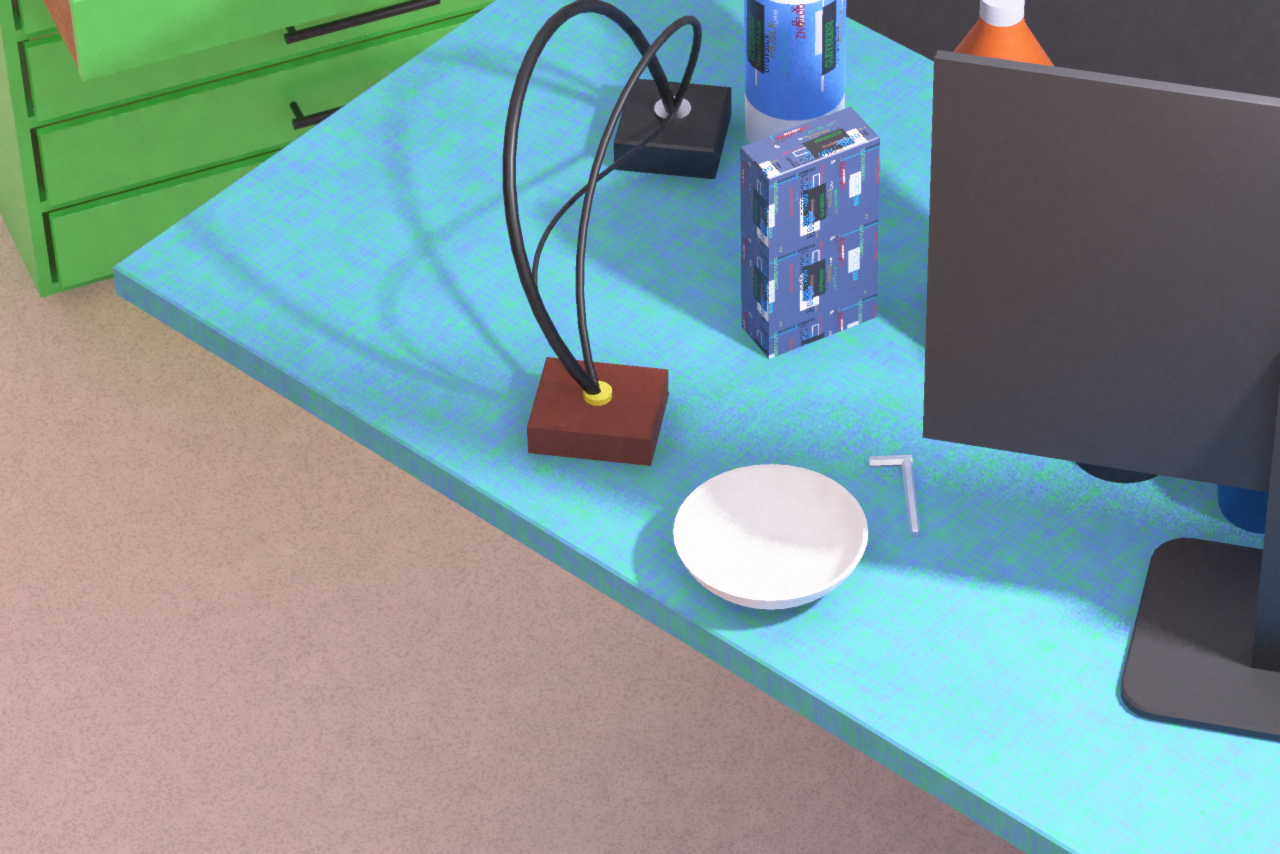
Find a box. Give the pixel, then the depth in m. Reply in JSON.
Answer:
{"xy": [809, 231], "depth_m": 3.231}

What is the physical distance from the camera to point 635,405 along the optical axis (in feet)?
10.56

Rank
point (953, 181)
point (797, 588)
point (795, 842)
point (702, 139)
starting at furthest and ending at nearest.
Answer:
point (795, 842)
point (702, 139)
point (797, 588)
point (953, 181)

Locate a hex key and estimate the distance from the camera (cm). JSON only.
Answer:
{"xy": [908, 486], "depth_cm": 318.4}

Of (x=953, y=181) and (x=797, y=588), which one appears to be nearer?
(x=953, y=181)

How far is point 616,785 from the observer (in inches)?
161.46

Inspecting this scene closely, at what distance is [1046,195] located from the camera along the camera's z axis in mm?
2848

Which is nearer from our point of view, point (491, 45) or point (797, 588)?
point (797, 588)

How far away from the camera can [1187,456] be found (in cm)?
296.8

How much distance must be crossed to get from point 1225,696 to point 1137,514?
0.622ft

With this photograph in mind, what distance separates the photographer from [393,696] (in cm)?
418.7

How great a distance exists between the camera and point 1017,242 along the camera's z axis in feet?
9.45

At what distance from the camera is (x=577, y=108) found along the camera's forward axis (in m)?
3.51

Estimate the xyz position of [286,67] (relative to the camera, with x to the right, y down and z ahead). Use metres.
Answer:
(-0.350, -0.356, 4.523)

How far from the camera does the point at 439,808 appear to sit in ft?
13.40

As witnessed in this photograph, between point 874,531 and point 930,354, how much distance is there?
0.23 m

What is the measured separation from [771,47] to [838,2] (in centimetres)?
6.0

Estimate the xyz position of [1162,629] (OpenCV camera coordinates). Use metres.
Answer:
(0.352, 0.136, 3.073)

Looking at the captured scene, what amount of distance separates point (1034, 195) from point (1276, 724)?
0.41m
